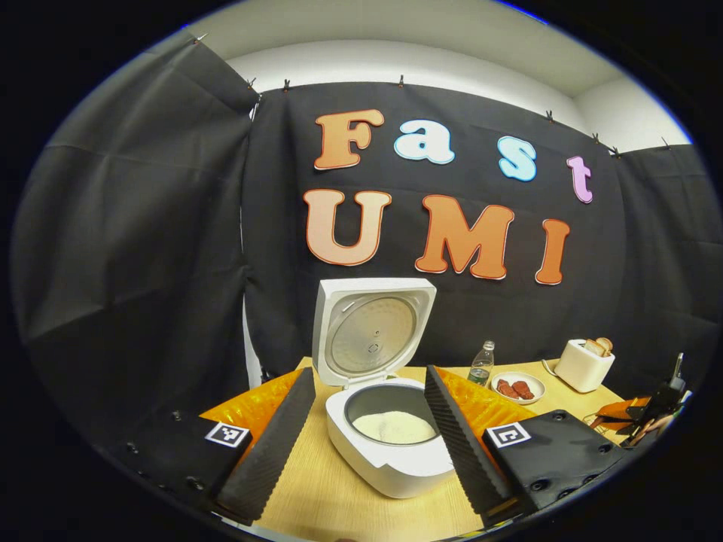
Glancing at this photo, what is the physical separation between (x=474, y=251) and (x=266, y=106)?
1.17 meters

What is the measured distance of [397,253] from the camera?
0.85 metres

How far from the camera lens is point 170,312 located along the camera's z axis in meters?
0.53

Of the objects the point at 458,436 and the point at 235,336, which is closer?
the point at 458,436

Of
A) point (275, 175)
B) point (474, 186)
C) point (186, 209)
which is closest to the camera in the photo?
point (186, 209)

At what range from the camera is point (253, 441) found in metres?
0.07

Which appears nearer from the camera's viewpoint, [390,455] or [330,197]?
[390,455]

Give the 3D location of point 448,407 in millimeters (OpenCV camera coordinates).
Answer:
(42, 76, 94)

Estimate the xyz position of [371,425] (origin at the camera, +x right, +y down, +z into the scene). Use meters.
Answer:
(0.019, 0.371, 0.411)

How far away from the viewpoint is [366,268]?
87.1 cm

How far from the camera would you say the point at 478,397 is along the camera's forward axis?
97mm

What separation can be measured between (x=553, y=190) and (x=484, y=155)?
14.29 inches

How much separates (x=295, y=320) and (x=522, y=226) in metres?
1.04

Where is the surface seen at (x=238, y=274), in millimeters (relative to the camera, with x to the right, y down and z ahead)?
(-505, 15, 896)

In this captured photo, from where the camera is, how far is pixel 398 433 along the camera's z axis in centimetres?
38.8

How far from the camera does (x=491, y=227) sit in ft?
2.58

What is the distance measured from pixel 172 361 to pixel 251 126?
3.600ft

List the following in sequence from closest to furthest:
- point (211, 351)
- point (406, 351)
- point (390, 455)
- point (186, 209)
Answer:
point (390, 455), point (406, 351), point (186, 209), point (211, 351)

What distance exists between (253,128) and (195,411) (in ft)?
4.27

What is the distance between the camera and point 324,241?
87.5 cm

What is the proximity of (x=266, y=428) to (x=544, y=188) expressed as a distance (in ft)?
3.77

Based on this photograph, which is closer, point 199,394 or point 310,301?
point 199,394

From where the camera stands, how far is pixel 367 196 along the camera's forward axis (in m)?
0.83
